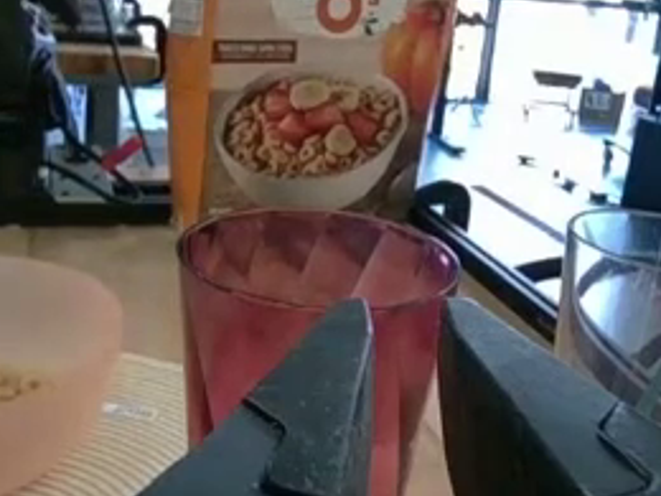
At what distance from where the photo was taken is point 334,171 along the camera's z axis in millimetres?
680

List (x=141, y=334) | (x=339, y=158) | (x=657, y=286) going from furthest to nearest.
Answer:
(x=339, y=158) → (x=141, y=334) → (x=657, y=286)

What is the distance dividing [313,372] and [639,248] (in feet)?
1.01

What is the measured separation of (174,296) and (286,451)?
20.94 inches

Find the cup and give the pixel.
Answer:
(306, 334)

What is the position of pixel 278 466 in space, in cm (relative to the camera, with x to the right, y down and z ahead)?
(-0.4, 1.7, 6.6)

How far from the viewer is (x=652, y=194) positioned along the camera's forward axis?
3811 mm

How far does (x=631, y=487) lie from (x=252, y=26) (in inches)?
22.74

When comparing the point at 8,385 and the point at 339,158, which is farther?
the point at 339,158

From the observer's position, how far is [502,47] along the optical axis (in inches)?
204.47

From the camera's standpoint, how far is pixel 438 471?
419mm

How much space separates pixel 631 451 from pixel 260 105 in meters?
0.58

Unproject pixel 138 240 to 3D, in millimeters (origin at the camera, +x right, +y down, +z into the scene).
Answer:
(-157, -7, 687)

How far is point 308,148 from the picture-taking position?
0.66 meters

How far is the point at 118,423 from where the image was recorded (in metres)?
0.43

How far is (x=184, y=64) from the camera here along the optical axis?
615 mm

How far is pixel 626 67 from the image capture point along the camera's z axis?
16.876ft
